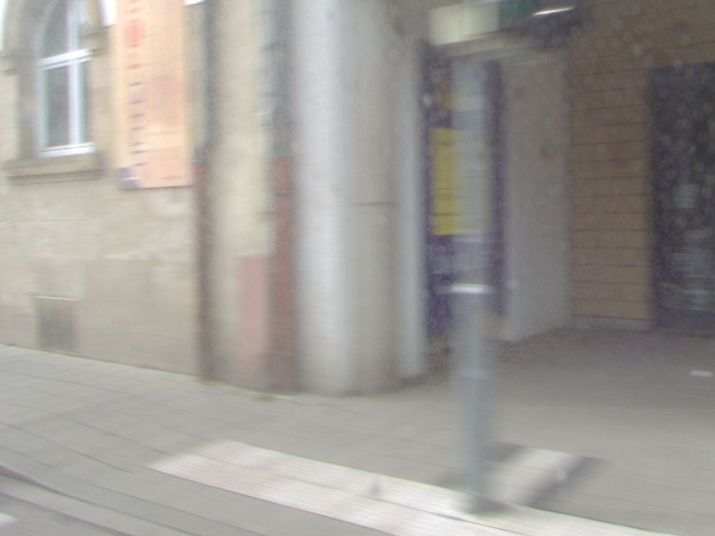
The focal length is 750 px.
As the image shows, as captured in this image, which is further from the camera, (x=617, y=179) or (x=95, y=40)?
(x=617, y=179)

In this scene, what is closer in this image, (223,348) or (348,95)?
(348,95)

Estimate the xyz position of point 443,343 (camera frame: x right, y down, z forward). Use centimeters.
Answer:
(90, 74, 777)

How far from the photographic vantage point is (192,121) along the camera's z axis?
269 inches

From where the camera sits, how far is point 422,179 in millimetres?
6855

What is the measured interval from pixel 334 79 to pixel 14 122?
15.0 feet

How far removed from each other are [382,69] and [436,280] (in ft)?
6.68

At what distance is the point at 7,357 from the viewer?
8.43 metres

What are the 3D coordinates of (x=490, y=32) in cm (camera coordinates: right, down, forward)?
(58, -99, 319)

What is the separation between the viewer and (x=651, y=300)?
27.4ft

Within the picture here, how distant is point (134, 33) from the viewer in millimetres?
7260

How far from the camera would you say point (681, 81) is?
8.80 meters

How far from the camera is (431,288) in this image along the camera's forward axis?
7.06 m

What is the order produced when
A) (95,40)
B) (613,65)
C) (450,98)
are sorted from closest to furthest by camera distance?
(450,98) → (95,40) → (613,65)

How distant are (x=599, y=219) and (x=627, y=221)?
361mm

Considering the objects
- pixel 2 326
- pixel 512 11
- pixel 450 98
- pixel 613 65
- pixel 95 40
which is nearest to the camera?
pixel 512 11

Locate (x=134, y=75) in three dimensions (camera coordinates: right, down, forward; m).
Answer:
(-2.02, -1.72, 7.31)

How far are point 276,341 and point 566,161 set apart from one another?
4.41m

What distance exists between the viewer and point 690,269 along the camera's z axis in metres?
8.33

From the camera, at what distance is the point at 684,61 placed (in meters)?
7.79

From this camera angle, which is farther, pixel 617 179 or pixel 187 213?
pixel 617 179

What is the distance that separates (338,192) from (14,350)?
4.59 meters

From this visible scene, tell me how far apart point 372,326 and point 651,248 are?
3.96m
